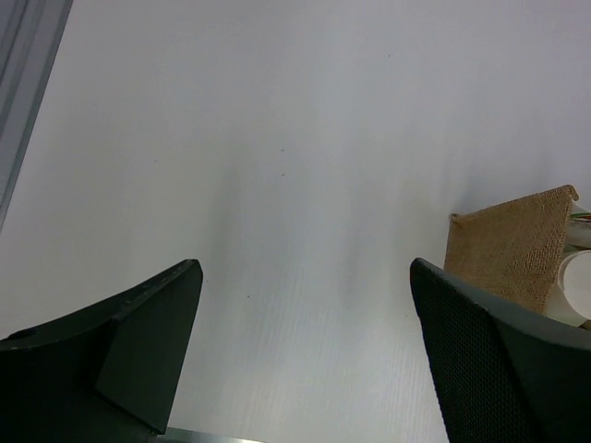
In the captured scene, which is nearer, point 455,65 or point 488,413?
point 488,413

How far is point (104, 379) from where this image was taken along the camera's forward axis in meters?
0.08

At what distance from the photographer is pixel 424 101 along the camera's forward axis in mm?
419

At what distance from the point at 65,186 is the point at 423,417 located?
0.45 m

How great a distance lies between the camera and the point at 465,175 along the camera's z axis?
40.8 cm

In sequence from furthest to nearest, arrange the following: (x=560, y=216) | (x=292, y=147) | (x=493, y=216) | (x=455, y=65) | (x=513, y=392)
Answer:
(x=455, y=65)
(x=292, y=147)
(x=493, y=216)
(x=560, y=216)
(x=513, y=392)

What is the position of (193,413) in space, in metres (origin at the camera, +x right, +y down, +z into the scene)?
(-0.106, 0.189, 0.355)

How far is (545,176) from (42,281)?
1.839 feet

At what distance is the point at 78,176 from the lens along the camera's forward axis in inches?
15.01

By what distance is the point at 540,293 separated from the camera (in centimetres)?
24.3

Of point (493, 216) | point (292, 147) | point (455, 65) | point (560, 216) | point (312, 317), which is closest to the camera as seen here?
point (560, 216)

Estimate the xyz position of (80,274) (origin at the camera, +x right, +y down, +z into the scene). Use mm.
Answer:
(-225, 54, 367)

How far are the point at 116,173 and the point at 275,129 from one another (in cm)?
17.8

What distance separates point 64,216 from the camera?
37.4cm

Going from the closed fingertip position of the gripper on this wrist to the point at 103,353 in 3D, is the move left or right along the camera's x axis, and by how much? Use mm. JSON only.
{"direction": "left", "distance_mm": 46}

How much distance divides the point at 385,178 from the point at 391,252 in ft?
0.27

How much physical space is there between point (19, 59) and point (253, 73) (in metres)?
0.27

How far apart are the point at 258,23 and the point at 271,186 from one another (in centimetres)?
19.8

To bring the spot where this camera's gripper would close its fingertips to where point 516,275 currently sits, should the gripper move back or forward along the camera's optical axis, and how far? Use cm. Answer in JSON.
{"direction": "forward", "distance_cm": 12.1}

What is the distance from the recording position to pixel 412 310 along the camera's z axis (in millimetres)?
382

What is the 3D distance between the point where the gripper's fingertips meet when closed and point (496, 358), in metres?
0.08

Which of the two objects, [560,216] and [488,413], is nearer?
[488,413]

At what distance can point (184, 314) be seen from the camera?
132 millimetres

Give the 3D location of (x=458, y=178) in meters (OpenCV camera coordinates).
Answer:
(0.179, -0.049, 0.407)

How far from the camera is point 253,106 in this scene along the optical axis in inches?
15.94

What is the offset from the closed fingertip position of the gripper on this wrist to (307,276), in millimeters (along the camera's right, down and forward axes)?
(7, 38, 232)

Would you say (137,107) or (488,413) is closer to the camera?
(488,413)
